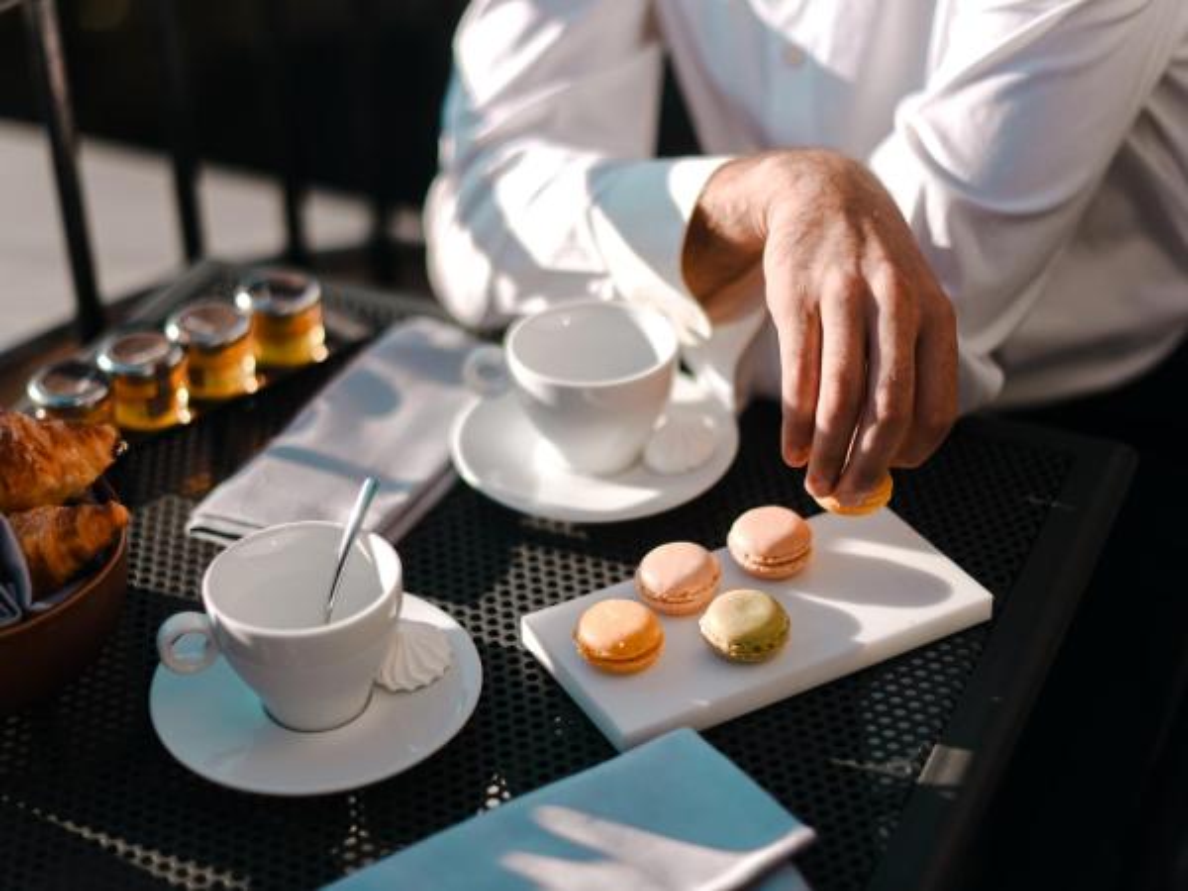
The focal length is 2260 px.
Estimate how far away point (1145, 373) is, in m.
1.444
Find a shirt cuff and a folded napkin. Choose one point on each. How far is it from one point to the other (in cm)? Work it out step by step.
Shirt cuff: pixel (652, 234), depth: about 124.5 cm
Folded napkin: pixel (357, 442), depth: about 122.5 cm
Offset in the image plane: about 19.7 cm
Depth offset = 124.5 - 122.5 = 2.0 cm
Distance = sqrt(offset in the image plane^2 + depth offset^2) = sqrt(19.7^2 + 2.0^2) = 19.8 cm
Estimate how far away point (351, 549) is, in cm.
103.3
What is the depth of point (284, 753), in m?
1.007
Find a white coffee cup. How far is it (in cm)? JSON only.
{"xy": [292, 622], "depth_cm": 102.3}
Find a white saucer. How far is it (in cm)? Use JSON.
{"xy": [311, 757], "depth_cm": 100.5}
